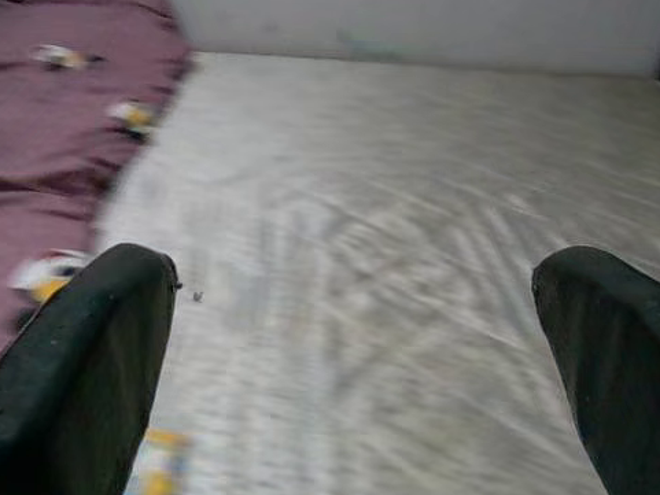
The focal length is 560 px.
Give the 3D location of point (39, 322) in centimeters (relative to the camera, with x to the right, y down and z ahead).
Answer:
(-3.6, 0.9, 6.9)

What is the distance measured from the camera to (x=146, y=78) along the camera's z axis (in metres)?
1.038

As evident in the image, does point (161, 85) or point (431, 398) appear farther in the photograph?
point (161, 85)

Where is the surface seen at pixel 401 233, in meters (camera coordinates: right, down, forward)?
(0.091, -0.018, 0.722)

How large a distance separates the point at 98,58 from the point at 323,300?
31.99 inches

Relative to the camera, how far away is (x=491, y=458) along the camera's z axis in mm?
449

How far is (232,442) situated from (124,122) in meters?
0.608

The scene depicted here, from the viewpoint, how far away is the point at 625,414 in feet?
0.262

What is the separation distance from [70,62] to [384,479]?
39.39 inches

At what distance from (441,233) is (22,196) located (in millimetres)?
519

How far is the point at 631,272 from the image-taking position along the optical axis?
8.6 cm

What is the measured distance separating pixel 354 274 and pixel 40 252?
1.110 feet

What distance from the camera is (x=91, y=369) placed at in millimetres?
66

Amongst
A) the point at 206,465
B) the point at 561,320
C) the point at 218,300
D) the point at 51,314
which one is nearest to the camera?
the point at 51,314

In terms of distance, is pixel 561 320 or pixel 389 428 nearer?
pixel 561 320

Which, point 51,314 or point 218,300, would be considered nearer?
point 51,314

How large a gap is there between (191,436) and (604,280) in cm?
40.8

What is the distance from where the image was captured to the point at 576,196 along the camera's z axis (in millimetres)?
863

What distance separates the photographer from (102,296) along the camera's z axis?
2.95 inches

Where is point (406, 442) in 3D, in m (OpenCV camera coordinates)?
(0.061, 0.155, 0.454)

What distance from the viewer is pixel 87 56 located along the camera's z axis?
1.093m

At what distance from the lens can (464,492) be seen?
42.1 cm

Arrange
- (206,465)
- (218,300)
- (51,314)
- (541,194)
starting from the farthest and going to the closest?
1. (541,194)
2. (218,300)
3. (206,465)
4. (51,314)
